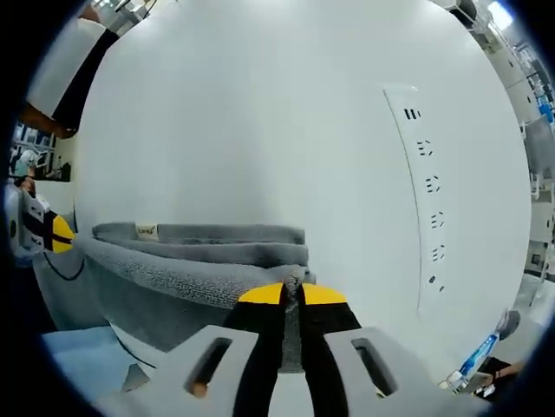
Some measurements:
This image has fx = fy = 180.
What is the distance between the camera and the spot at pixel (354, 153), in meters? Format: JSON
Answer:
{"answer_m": 0.162}
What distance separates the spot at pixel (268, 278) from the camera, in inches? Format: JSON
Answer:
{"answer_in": 4.8}
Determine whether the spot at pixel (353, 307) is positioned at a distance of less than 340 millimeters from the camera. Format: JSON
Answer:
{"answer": true}
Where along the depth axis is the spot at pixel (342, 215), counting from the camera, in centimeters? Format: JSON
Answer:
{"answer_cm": 16.3}
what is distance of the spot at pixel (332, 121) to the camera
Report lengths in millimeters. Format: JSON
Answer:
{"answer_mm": 162}
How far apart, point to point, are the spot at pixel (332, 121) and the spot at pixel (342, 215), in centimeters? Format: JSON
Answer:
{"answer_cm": 9.1}
